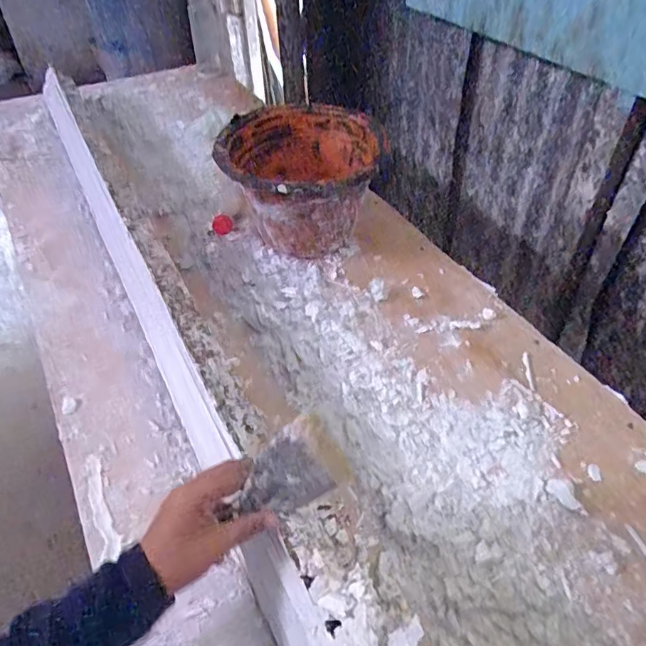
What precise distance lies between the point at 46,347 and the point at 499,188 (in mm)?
1093

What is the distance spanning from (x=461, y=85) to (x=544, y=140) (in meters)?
0.301

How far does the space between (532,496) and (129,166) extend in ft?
2.976

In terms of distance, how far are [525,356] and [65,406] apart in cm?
57.8

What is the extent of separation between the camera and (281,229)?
2.475 feet

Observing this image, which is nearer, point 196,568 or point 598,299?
point 196,568

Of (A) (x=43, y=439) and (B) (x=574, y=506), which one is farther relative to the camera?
(A) (x=43, y=439)

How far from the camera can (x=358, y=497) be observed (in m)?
0.537

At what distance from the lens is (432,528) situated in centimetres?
50.3

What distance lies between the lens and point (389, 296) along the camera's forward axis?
0.748 m

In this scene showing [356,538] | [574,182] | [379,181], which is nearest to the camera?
[356,538]

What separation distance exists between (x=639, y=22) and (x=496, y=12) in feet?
1.091

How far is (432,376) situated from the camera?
648 millimetres

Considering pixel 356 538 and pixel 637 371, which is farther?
pixel 637 371

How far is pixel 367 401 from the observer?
627mm

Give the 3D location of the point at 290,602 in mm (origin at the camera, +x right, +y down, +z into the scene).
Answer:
(-25, 216, 398)

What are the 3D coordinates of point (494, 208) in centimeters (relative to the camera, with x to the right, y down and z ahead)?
(45.9, -30.5, 138.0)

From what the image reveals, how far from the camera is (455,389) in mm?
638

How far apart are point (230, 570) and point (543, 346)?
47.5 cm

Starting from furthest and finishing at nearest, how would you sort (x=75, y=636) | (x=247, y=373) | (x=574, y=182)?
(x=574, y=182)
(x=247, y=373)
(x=75, y=636)

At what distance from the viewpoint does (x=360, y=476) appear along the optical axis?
54.2 centimetres

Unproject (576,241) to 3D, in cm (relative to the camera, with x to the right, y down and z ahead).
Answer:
(54.1, -17.4, 110.1)

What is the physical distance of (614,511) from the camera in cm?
52.8
